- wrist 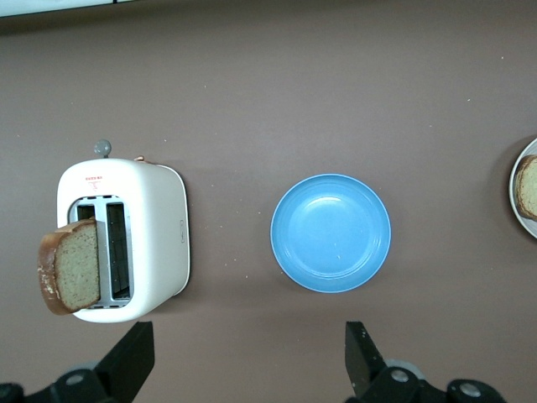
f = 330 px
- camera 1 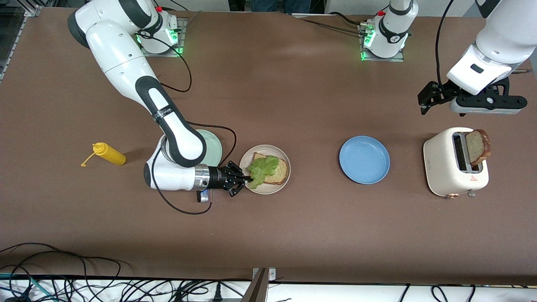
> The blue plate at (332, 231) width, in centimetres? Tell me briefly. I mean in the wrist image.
About 20.0 centimetres.
